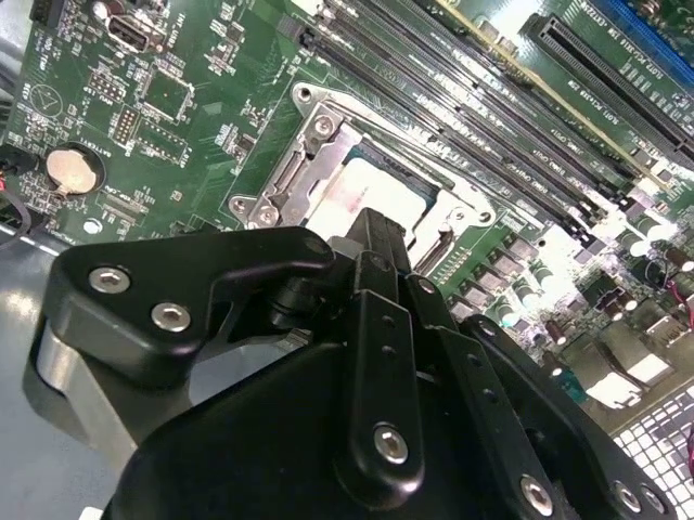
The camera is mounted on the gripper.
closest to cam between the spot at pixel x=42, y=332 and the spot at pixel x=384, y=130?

spot at pixel x=42, y=332

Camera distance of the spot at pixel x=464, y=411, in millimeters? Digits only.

82

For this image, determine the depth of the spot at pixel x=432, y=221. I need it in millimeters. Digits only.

188

